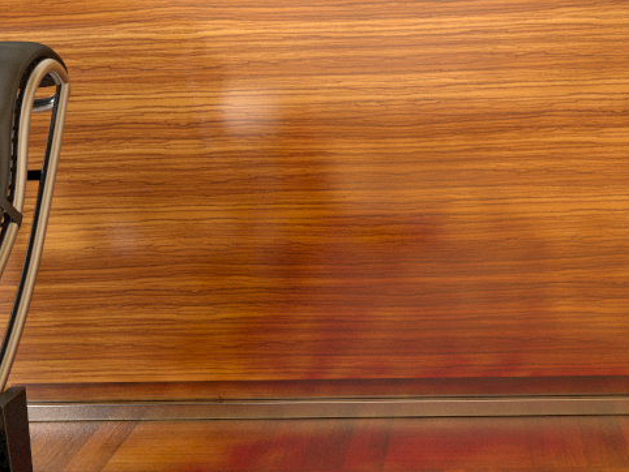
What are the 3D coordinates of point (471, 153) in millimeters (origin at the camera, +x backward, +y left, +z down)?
(-2183, -300, -158)

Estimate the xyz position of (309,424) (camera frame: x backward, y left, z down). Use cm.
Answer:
(-233, 1, 38)

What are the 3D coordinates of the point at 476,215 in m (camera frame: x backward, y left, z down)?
(-2.21, -0.31, -0.04)

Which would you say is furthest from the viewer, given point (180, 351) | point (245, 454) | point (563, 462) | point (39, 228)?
point (180, 351)

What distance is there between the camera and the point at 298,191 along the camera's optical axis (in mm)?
2250

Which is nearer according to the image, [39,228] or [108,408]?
[39,228]

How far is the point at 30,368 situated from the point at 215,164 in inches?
22.7

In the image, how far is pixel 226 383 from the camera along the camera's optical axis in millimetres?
2391

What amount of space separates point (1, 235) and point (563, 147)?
105 centimetres

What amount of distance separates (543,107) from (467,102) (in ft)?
0.47

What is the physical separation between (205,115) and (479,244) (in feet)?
1.92

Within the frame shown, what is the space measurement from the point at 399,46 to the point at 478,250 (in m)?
0.42

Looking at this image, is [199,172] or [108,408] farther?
[108,408]

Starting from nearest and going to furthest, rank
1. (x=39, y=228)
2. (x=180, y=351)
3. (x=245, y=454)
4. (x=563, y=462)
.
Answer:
(x=39, y=228) < (x=563, y=462) < (x=245, y=454) < (x=180, y=351)

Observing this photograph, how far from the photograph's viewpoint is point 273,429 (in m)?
2.32

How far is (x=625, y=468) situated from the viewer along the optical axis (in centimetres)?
203

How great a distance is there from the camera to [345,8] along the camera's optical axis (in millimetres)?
2156

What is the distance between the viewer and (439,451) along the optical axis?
2.16m

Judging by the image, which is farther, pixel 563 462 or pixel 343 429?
pixel 343 429

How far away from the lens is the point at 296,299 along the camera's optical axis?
2.30m

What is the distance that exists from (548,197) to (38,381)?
43.2 inches

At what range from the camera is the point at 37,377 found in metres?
2.42

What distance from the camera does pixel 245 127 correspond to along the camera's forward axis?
224 cm
